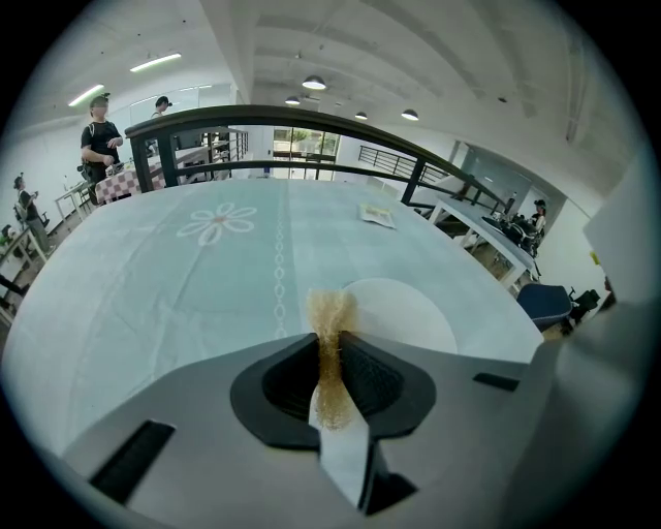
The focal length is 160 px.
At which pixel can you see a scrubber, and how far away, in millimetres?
[331, 346], 103 mm
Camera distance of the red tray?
Red tray not visible
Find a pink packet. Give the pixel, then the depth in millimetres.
No pink packet in view
